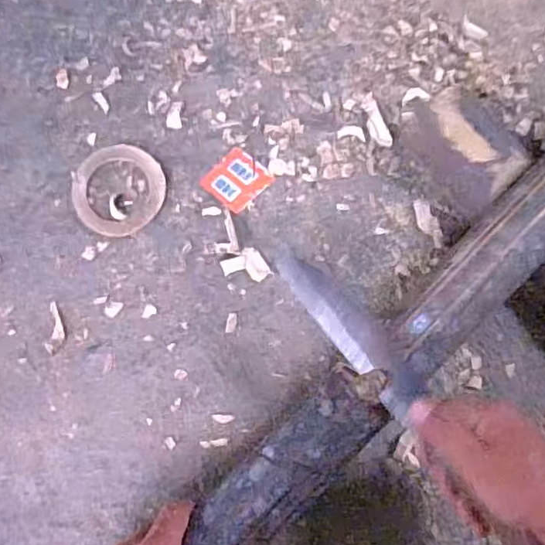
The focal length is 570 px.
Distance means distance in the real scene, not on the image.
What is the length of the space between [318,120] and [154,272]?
23.0cm

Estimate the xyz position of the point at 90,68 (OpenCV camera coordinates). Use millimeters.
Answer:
(-195, -218, 617)

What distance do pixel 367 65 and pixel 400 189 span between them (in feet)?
0.465

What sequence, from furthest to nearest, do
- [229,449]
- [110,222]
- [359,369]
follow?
[110,222] > [229,449] > [359,369]

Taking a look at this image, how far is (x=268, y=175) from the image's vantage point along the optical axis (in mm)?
586

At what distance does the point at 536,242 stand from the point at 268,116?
0.949ft

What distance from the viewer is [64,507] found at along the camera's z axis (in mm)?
509

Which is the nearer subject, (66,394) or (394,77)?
(66,394)

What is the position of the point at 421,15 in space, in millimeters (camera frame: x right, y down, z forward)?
(160, -277, 626)

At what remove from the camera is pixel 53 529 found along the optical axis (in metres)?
0.504

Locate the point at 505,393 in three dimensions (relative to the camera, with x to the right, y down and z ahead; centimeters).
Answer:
(21.5, 11.1, 53.1)

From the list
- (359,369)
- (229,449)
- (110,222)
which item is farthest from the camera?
(110,222)

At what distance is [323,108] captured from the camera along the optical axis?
60.1 cm

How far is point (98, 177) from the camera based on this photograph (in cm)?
58.4

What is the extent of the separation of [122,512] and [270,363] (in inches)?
7.36

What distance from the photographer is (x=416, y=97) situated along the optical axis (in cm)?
60.1

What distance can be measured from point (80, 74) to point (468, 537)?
595 millimetres

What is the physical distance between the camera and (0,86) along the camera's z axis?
0.616 meters

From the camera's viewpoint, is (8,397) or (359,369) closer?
(359,369)

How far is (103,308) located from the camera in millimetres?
554

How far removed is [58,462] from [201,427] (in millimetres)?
134

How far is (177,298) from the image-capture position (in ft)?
1.820
